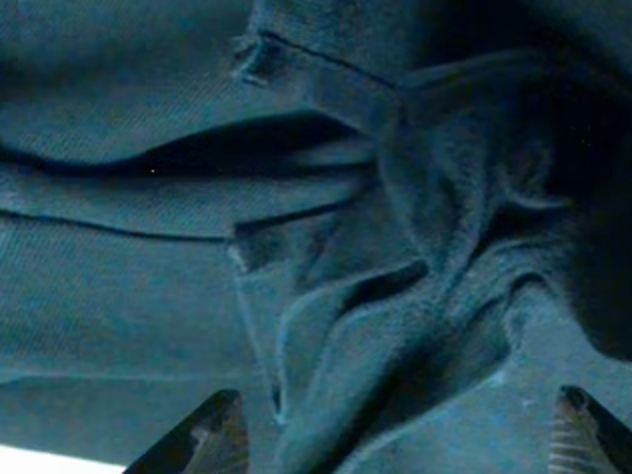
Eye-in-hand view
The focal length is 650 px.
* **the surface at x=219, y=155 distance from the surface at x=65, y=87:** 3.7 cm
* **estimated depth of the surface at x=77, y=407:** 20.2 cm
* **camera depth of the surface at x=65, y=87:** 15.0 cm
* **distance camera to the surface at x=219, y=155:** 14.9 cm
* **the surface at x=183, y=463 observed depth:** 7.4 cm
* **shallower of the surface at x=147, y=471 and the surface at x=189, y=153:** the surface at x=147, y=471
